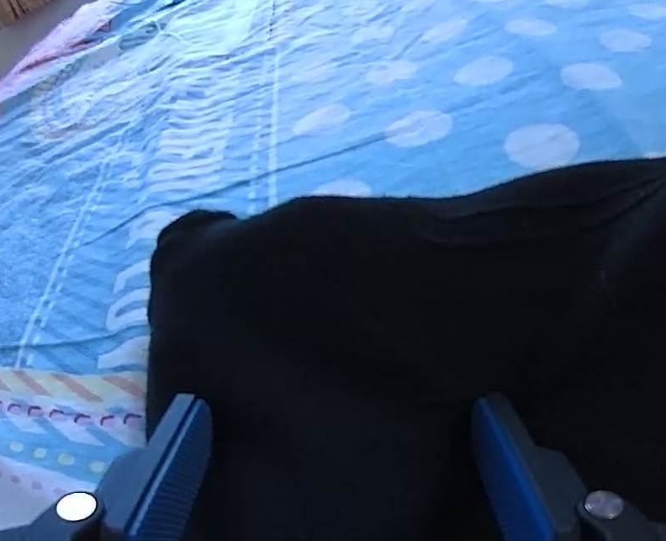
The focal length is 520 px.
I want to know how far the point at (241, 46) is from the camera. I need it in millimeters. Around 400mm
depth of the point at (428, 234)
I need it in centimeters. Around 13cm
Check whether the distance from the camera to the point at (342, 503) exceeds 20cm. No
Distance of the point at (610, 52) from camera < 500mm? Yes
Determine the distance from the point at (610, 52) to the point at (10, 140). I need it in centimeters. Around 55cm
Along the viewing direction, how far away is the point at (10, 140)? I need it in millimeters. Around 462mm
